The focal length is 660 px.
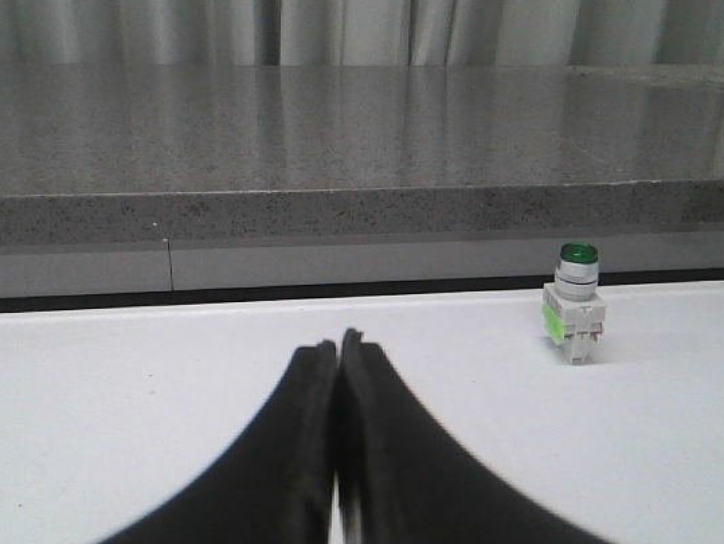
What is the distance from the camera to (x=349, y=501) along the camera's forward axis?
0.098 meters

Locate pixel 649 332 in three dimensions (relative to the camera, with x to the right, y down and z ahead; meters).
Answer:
(0.218, 0.045, 0.517)

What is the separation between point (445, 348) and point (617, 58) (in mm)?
977

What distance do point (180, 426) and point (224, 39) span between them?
2.802 ft

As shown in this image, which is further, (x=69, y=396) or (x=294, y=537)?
(x=69, y=396)

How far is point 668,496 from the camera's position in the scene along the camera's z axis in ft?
1.197

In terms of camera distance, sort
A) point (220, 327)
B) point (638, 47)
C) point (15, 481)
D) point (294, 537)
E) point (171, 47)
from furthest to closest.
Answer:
point (638, 47)
point (171, 47)
point (220, 327)
point (15, 481)
point (294, 537)

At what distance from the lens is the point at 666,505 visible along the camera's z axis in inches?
14.13

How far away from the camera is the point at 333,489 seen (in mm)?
98

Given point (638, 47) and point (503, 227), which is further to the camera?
point (638, 47)

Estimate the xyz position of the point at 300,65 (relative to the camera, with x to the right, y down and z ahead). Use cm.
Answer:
(-10.5, -35.2, 110.2)

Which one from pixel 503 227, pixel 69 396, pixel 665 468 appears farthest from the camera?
pixel 503 227

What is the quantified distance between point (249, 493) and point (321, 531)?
0.014m

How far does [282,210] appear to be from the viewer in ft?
1.645

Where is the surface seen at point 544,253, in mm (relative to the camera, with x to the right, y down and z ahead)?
(155, -16, 567)

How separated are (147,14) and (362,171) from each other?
704 millimetres

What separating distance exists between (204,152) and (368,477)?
0.545 metres

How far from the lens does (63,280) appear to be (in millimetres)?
512

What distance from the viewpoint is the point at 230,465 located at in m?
0.079

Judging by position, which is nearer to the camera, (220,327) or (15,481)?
(15,481)

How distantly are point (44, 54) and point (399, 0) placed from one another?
0.590 metres

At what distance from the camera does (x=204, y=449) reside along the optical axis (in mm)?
381

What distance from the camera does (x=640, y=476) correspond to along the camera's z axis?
0.377 m
